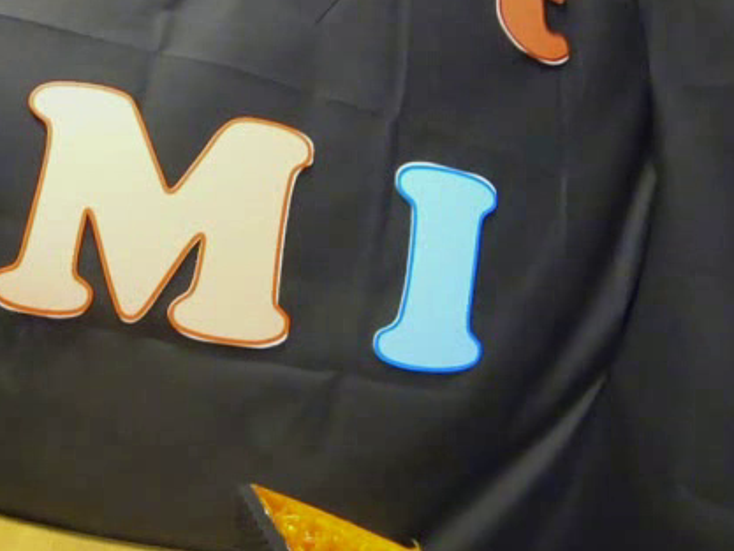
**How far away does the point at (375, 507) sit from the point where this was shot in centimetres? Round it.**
82

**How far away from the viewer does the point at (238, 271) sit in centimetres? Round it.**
71

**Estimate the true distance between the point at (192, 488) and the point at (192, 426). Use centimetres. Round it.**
11

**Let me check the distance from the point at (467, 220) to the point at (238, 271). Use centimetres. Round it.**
37

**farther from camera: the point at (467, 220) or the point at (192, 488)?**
point at (467, 220)

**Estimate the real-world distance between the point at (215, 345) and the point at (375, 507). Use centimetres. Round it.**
40

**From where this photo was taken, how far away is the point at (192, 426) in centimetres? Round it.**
69

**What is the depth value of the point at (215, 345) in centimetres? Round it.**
69

